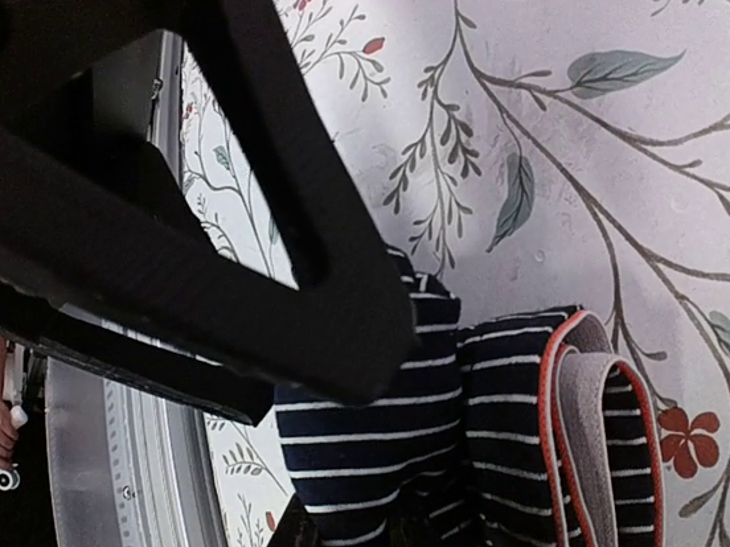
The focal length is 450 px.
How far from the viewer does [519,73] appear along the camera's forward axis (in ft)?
0.377

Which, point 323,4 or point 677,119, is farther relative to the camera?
point 323,4

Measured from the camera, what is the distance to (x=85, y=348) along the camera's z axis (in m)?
0.085

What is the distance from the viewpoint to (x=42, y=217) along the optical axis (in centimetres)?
3.4

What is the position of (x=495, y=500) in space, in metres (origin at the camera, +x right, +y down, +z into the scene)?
(0.024, 0.042, 0.074)

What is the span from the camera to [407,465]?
78 millimetres

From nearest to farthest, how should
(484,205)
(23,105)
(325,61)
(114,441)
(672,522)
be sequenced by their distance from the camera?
(23,105) → (672,522) → (484,205) → (325,61) → (114,441)

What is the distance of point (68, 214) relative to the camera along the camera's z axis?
0.036 meters

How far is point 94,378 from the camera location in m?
0.352

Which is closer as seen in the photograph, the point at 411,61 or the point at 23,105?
the point at 23,105

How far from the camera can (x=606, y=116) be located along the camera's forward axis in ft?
0.314

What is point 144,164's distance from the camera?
109 mm

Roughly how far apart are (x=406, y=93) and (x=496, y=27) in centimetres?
3.8

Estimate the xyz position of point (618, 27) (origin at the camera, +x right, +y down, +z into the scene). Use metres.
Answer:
(0.068, -0.065, 0.094)

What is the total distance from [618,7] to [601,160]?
47 millimetres

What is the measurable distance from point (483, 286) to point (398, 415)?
49 mm

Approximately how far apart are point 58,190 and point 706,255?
0.109 m

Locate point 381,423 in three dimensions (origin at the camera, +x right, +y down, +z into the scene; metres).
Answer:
(0.003, 0.027, 0.077)

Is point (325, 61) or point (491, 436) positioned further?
point (325, 61)

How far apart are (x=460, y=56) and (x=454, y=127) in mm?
26

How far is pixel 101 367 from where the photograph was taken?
86 millimetres

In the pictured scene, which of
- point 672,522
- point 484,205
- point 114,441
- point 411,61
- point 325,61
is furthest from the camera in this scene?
point 114,441

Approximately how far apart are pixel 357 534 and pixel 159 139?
33.3cm
